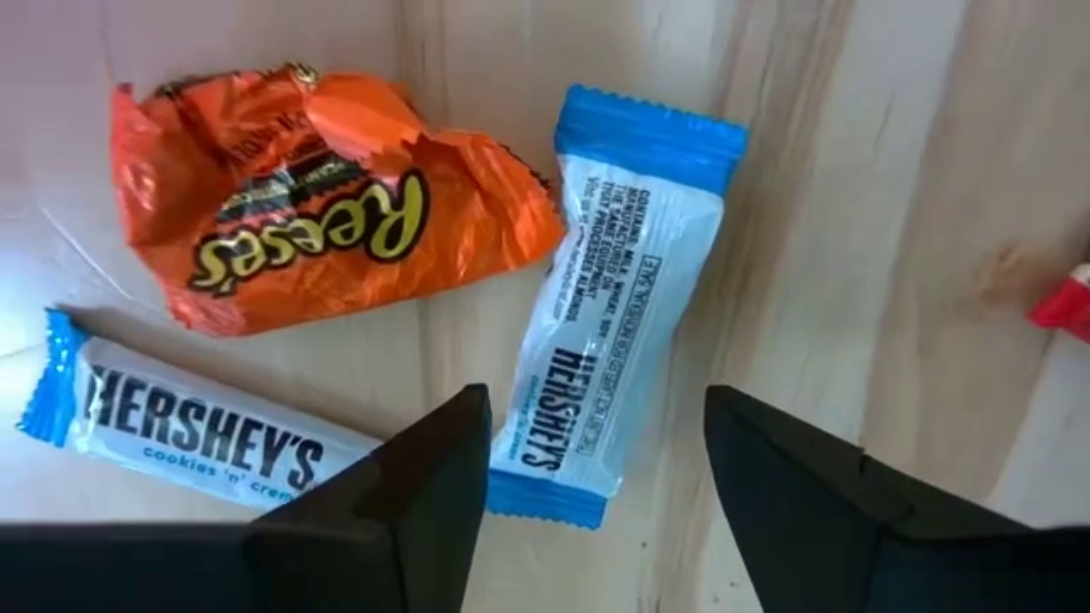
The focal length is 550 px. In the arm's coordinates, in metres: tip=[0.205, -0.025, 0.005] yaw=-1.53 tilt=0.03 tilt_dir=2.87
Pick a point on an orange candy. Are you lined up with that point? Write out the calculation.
Orange candy: at (312, 211)
Spot straight below the gripper: (600, 402)
Error right in the image ≈ -0.050 m
Error up in the image ≈ 0.040 m
Image right, in the arm's axes = (cos(yaw), sin(yaw)) = (cos(-1.53), sin(-1.53)) = (0.041, -0.999)
Image up, in the arm's axes = (-sin(yaw), cos(yaw)) = (0.999, 0.041)
Move = error right × image right + error up × image up = -0.050 × (0.041, -0.999) + 0.040 × (0.999, 0.041) = (0.038, 0.052) m
Target = tip + move = (0.205, -0.025) + (0.038, 0.052) = (0.243, 0.027) m
Length of the move = √(0.038² + 0.052²) = 0.064 m
Lined up (within 0.02 m)? 0.064 ≥ 0.02, so no
